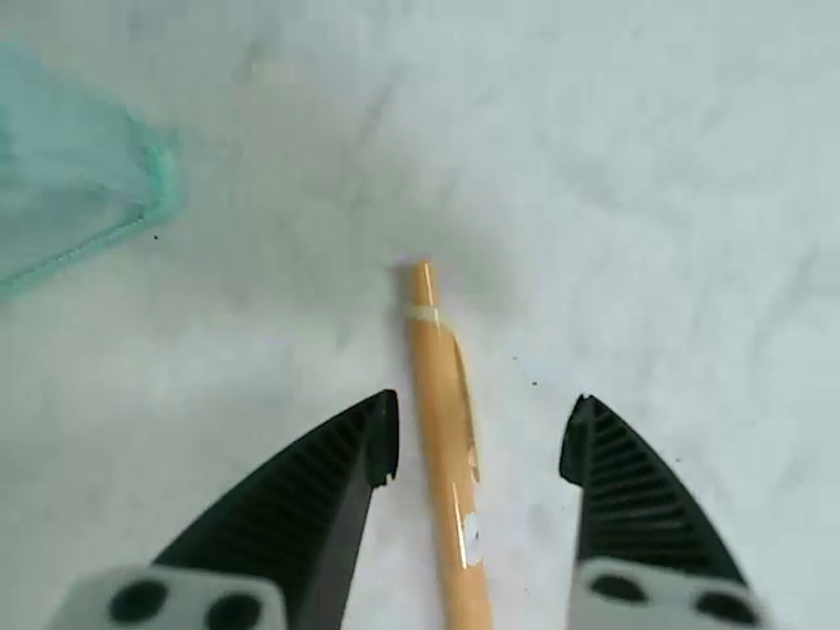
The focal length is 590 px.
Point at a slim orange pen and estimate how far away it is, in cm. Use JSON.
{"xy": [440, 395], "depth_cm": 17.1}
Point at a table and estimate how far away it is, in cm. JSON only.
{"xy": [656, 158], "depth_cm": 17.3}
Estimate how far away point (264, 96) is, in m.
0.158
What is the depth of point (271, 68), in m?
0.156
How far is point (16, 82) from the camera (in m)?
0.149
